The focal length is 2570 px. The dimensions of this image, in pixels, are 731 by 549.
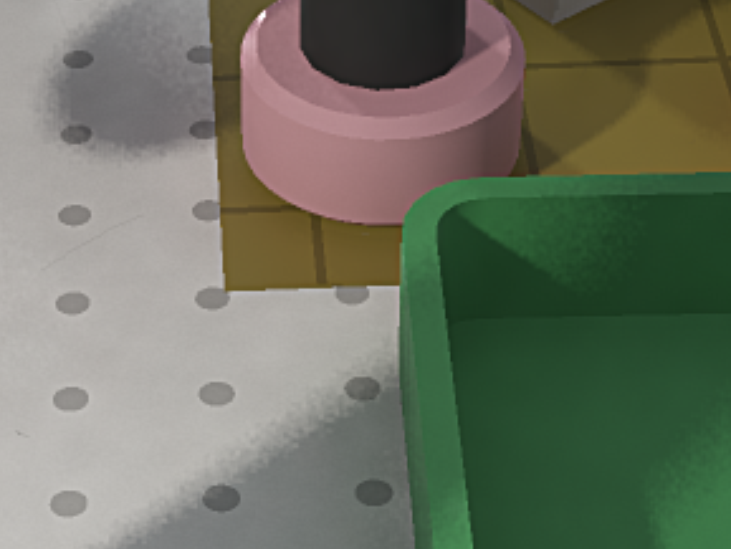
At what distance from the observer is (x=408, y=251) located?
23.27 inches

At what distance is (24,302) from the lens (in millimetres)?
637

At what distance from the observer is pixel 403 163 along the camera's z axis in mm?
643

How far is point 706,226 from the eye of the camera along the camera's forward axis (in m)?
0.62
